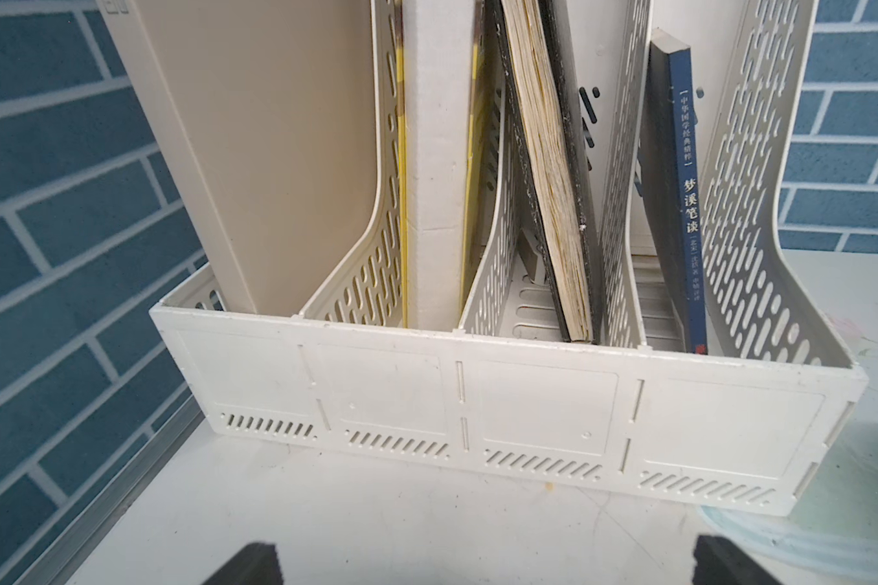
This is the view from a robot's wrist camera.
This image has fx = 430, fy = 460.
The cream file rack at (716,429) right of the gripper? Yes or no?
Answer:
yes
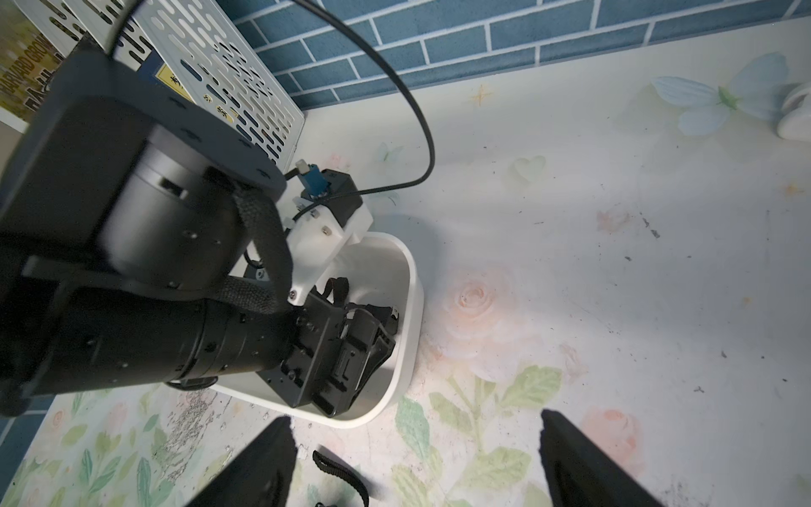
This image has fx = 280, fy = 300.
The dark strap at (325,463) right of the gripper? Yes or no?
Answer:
no
